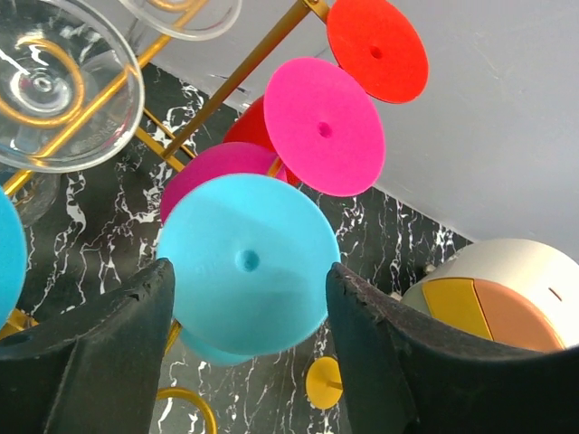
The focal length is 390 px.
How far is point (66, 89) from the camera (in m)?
0.14
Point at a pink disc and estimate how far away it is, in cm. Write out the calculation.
Pixel: (321, 115)
Edge pixels: (284, 64), (365, 189)
Size in pixels = sqrt((365 - 284)**2 + (189 - 64)**2) = 149 px
True size ~ 7.4 cm
Distance from the camera = focal length * true size / size in pixels = 390 * 7.4 / 149 = 19.4 cm
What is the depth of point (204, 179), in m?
0.26
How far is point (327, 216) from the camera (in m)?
0.66
